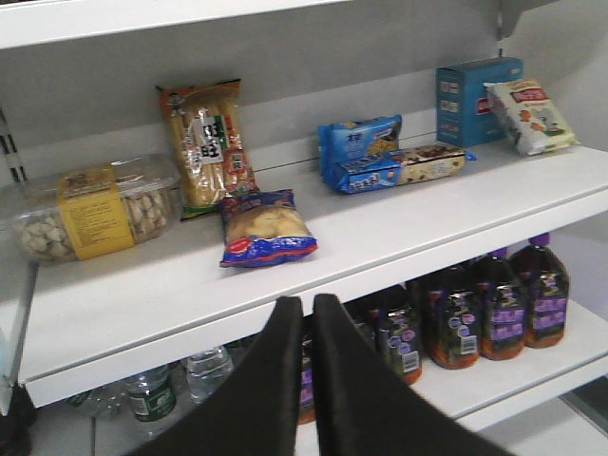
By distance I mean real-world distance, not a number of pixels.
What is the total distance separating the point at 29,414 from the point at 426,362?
0.631m

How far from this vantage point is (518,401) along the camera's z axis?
2.380ft

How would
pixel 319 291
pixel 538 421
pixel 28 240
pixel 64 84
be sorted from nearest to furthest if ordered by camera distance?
pixel 319 291 < pixel 28 240 < pixel 64 84 < pixel 538 421

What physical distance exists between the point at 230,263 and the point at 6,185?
0.402 m

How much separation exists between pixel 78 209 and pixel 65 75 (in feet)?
0.716

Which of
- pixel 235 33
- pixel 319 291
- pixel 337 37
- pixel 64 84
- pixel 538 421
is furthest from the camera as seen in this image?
pixel 538 421

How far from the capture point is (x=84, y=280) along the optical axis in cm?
58.2

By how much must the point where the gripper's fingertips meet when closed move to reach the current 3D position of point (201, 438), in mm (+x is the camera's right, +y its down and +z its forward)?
(-13, -1, -60)

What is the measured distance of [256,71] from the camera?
775 millimetres

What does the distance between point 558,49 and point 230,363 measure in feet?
2.960

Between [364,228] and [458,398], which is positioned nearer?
[364,228]

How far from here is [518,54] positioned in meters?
0.953

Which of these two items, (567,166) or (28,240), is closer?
(28,240)

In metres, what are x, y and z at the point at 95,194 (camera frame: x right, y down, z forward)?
(-0.264, -0.023, 0.598)

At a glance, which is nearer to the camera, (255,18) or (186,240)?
(186,240)

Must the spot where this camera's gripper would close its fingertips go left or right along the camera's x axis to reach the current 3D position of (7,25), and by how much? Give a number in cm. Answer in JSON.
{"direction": "left", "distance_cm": 21.5}

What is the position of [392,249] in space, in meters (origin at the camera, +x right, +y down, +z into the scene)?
(0.107, 0.045, 0.568)

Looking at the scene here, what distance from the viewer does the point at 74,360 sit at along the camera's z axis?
0.444 m

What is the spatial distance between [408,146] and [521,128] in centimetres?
21.5

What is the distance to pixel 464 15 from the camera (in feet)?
2.893

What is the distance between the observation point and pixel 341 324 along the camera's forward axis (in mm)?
100

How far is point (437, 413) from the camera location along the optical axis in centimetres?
7.0

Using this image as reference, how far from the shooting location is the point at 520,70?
2.911 feet

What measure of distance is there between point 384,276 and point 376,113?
1.416 feet

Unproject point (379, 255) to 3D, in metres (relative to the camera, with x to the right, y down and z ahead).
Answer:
(0.090, 0.051, 0.560)

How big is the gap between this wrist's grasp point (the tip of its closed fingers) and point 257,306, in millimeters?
391

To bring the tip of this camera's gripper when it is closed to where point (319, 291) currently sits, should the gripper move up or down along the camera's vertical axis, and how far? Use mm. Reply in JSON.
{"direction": "down", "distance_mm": 58}
